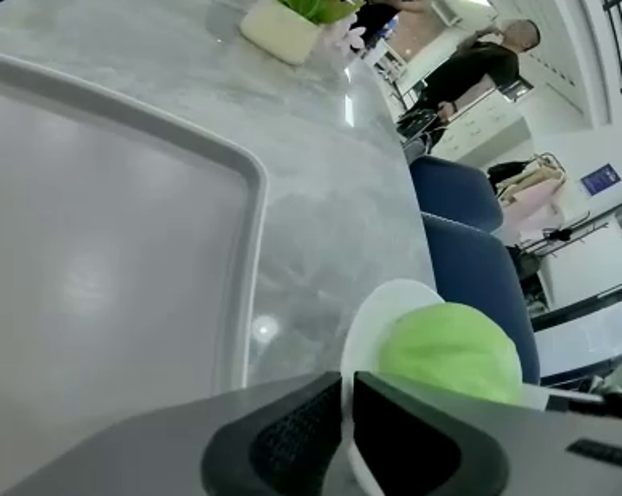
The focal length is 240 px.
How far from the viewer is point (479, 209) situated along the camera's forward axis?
1.821 ft

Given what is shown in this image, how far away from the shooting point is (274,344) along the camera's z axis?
0.148m

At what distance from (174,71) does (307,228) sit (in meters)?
0.210

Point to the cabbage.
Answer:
[450, 353]

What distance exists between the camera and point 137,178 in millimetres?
134

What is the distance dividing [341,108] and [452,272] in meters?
0.329

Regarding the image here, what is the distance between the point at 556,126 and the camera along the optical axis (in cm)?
230.9

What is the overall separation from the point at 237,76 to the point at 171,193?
0.204 m

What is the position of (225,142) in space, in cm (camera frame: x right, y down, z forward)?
(-5.9, -7.2, 15.9)

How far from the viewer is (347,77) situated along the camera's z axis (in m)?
0.499

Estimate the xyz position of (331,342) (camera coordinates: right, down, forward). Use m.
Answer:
(0.014, 0.070, 0.171)

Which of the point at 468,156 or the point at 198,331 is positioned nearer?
the point at 198,331

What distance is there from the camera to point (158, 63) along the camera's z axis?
0.194 m

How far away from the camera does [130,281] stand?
11.4 cm

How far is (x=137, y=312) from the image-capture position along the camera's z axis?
4.36 inches

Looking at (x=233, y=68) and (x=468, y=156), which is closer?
(x=233, y=68)

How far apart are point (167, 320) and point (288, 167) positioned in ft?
0.558

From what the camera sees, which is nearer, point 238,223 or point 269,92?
point 238,223
